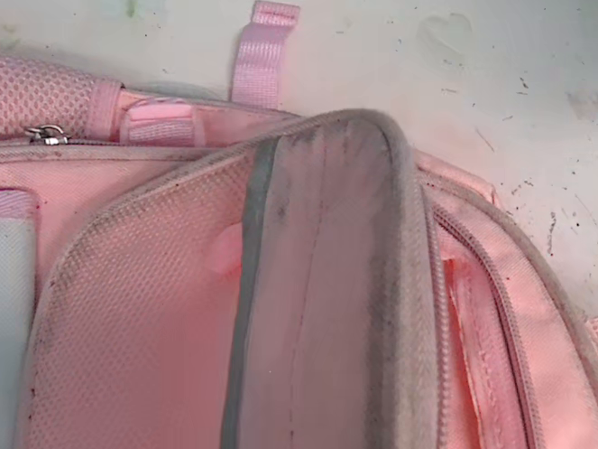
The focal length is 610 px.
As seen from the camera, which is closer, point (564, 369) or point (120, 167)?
point (564, 369)

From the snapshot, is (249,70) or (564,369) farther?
(249,70)

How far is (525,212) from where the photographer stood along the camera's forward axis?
0.348 meters

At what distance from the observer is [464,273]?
7.55 inches

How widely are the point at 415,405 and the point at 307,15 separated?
328 millimetres

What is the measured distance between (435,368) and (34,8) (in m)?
0.335

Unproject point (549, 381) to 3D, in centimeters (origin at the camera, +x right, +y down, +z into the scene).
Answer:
(7.8, 4.6, 17.3)

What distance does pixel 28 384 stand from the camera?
0.212 meters

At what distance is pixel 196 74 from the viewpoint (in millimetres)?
363

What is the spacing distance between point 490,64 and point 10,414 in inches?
12.97

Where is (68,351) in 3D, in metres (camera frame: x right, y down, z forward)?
(-0.075, 0.042, 0.217)

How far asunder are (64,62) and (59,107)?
91mm

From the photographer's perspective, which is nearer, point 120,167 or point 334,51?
point 120,167

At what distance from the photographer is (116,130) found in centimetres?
27.5

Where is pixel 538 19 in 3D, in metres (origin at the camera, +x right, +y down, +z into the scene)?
(0.174, -0.135, 0.426)

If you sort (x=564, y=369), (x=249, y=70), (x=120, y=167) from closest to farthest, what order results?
1. (x=564, y=369)
2. (x=120, y=167)
3. (x=249, y=70)

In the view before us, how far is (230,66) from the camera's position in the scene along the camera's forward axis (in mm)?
369

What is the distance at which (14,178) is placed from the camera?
25.6 cm

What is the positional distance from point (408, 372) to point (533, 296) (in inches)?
4.08

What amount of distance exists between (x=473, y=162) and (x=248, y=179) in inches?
7.14

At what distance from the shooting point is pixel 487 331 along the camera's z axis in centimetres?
18.2

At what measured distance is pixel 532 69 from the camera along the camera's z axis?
1.320ft

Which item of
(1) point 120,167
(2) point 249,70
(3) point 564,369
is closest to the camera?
(3) point 564,369
